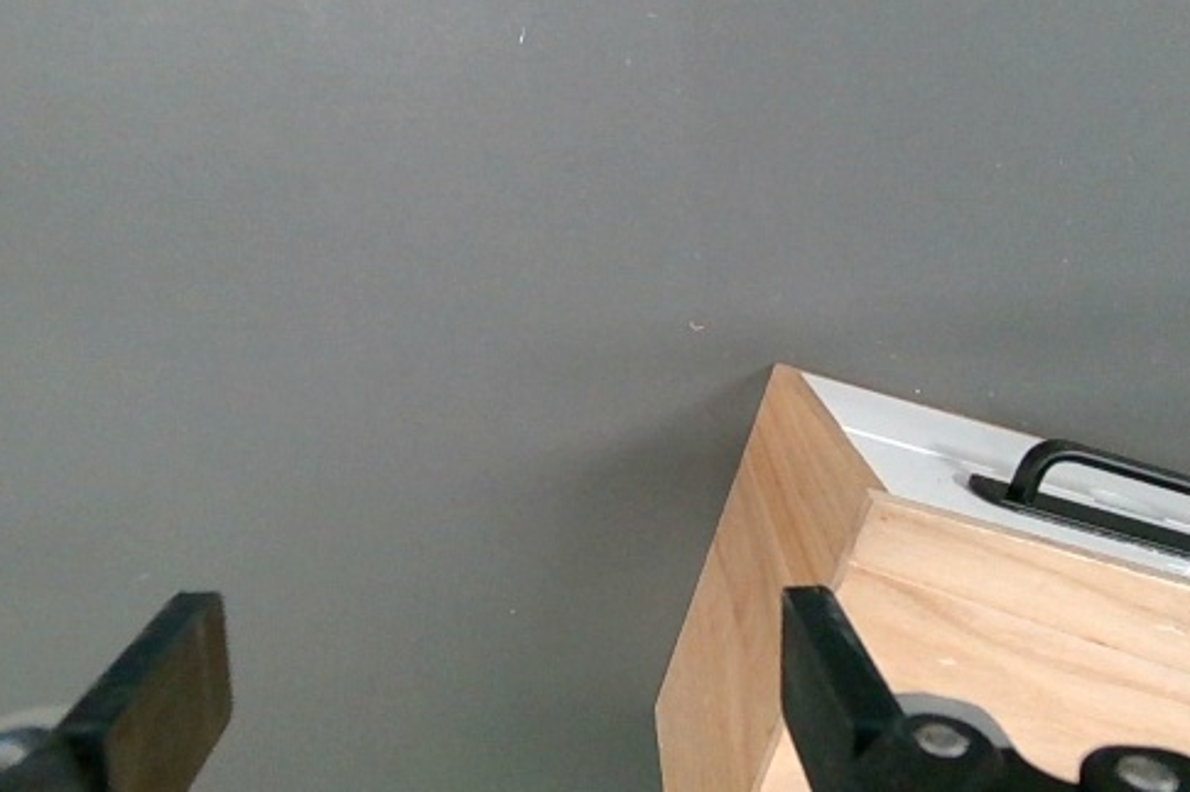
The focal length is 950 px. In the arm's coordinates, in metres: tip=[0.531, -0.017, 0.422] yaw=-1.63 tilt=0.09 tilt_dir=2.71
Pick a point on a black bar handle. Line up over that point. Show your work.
Black bar handle: at (1053, 452)
Where the gripper would land: (572, 275)
Gap right in the picture ≈ 0.226 m
Gap up in the picture ≈ -0.062 m
Picture right, in the arm's axes = (cos(yaw), sin(yaw)) = (cos(-1.63), sin(-1.63)) = (-0.059, -0.998)
Picture up, in the arm's axes = (-sin(yaw), cos(yaw)) = (0.998, -0.059)
Move = gap right × picture right + gap up × picture up = 0.226 × (-0.059, -0.998) + (-0.062) × (0.998, -0.059) = (-0.075, -0.222) m
New position = tip + move = (0.531, -0.017) + (-0.075, -0.222) = (0.456, -0.239) m
Distance to move = √((-0.075)² + (-0.222)²) = 0.234 m
Already lined up (within 0.02 m)? 0.234 ≥ 0.02, so no
